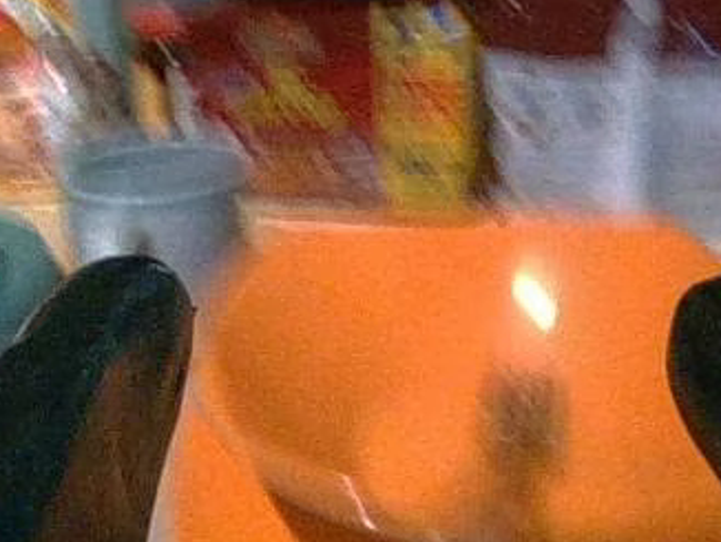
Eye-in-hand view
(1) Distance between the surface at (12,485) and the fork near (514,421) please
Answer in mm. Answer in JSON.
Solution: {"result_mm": 258}
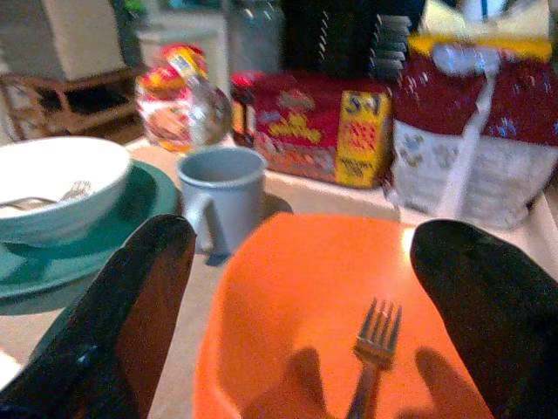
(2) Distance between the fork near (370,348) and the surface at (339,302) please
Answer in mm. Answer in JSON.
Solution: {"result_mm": 37}
